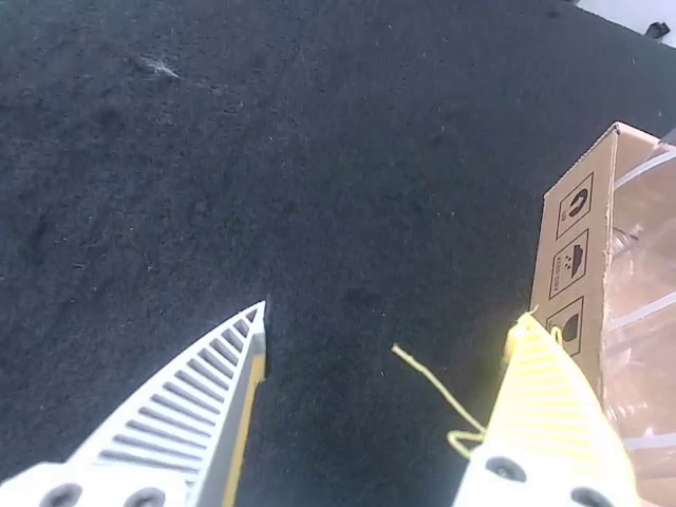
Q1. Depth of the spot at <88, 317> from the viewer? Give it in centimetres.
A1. 18 cm

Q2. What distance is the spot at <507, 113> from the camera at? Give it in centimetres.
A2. 29 cm

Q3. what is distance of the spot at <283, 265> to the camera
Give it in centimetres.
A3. 20 cm

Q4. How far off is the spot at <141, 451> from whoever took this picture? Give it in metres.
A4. 0.09 m

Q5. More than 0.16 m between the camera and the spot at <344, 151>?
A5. Yes

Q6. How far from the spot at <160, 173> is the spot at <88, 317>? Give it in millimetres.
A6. 73 mm

